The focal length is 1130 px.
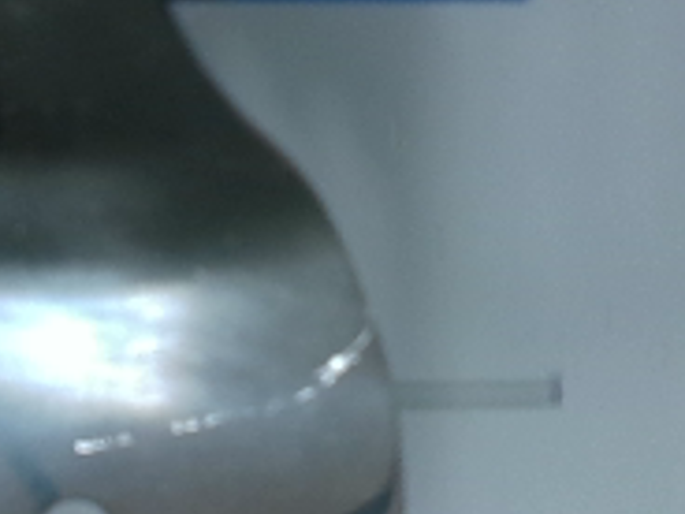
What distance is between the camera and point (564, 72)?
0.148 meters

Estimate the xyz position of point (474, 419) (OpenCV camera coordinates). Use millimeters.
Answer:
(20, 25, 175)

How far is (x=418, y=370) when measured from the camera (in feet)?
0.551

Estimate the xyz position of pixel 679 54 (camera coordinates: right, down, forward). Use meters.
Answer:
(0.043, -0.026, 0.151)

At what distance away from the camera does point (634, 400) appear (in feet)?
0.592

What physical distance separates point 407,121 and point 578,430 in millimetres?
64

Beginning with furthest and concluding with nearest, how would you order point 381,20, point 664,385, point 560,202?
point 664,385 > point 560,202 > point 381,20

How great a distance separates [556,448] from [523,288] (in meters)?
0.033

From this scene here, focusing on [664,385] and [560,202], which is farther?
[664,385]

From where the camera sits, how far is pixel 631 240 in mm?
164

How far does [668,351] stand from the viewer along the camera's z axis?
0.177 meters

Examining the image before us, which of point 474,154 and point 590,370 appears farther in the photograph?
point 590,370

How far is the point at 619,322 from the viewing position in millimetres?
171

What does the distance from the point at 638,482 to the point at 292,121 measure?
9.1cm

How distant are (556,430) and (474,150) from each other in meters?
0.053

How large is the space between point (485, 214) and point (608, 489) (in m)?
0.060

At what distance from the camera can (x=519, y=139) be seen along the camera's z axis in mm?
151

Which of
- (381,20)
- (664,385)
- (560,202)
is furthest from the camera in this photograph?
(664,385)

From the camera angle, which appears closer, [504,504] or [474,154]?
[474,154]

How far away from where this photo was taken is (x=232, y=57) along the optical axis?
0.136 m

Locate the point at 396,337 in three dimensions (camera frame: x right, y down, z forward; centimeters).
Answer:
(0.8, 1.1, 16.4)

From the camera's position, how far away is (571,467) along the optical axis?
0.608ft
